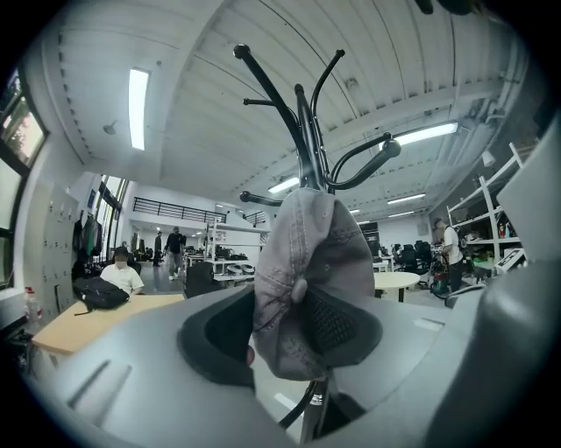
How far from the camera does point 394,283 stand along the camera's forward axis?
1.237 metres

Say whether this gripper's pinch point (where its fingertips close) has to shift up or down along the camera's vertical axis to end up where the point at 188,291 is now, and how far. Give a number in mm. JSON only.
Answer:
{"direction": "down", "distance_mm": 644}

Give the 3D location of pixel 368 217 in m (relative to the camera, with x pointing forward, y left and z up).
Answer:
(4.726, -3.648, 0.223)

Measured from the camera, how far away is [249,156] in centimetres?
214.8

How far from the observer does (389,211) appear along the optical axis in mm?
4256

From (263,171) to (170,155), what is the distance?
1.811 m

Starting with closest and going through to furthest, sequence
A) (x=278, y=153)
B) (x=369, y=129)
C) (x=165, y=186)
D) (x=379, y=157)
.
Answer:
(x=379, y=157), (x=369, y=129), (x=278, y=153), (x=165, y=186)

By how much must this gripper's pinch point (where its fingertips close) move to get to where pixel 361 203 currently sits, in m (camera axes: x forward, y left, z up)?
(4.295, -3.086, 0.782)

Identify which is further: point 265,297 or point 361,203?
point 361,203

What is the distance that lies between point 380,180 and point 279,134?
9.430 ft

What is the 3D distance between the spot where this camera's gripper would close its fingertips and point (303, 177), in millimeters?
159

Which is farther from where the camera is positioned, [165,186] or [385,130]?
[165,186]

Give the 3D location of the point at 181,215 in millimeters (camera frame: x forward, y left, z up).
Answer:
(4692, 4001, 298)

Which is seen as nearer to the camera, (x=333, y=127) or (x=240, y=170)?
(x=333, y=127)

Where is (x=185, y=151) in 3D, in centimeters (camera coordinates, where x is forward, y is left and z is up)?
(181.4, 159.0, 122.1)

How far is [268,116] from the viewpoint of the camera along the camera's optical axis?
1403 mm

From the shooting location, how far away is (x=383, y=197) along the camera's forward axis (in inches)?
153.71

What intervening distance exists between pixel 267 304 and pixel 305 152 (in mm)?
201

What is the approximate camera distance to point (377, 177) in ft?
8.910

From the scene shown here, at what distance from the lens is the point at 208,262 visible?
1.041m

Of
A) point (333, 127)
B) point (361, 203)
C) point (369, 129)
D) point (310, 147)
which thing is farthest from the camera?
point (361, 203)

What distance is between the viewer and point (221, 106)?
46.53 inches

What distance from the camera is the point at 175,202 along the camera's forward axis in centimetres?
450.8

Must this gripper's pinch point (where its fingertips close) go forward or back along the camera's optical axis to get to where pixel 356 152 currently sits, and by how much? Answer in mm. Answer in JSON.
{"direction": "forward", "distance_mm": 113}

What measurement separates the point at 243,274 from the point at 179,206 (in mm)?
3966

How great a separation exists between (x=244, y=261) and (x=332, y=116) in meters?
3.274

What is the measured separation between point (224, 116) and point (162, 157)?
4.997 feet
